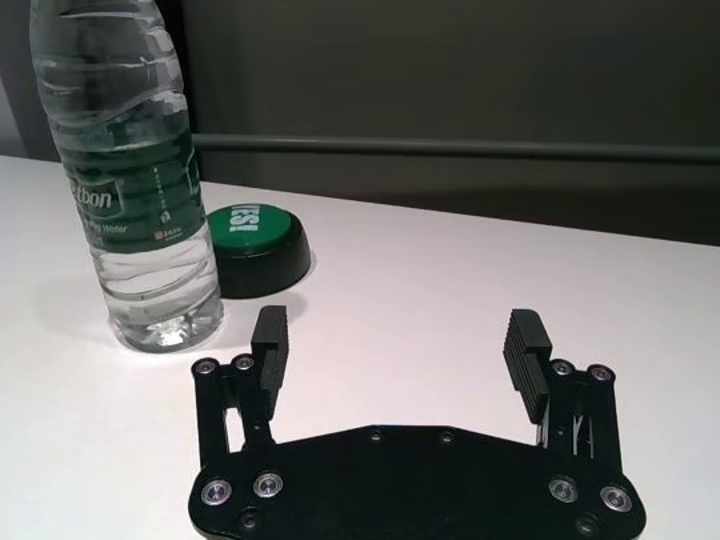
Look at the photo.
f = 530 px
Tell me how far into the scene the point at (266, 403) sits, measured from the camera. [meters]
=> 0.139
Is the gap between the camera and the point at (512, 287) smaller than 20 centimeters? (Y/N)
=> N
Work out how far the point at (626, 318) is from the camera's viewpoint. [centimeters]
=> 32.8
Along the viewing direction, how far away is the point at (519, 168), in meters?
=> 0.917
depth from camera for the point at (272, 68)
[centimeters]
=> 87.3
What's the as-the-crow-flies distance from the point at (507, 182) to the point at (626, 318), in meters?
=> 0.640
